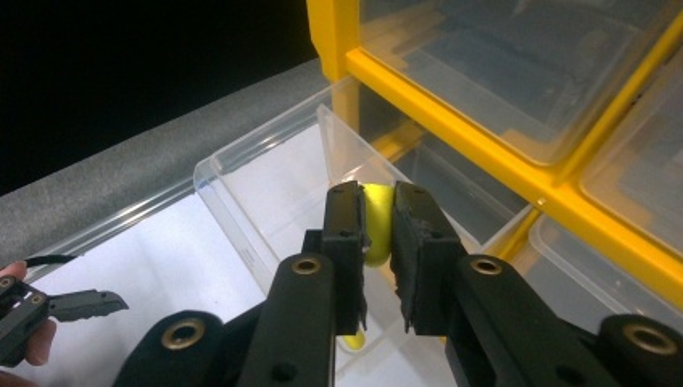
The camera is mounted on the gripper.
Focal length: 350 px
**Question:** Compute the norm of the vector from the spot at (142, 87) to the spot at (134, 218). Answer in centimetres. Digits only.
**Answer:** 44.9

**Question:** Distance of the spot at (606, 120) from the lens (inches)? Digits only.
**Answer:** 4.1

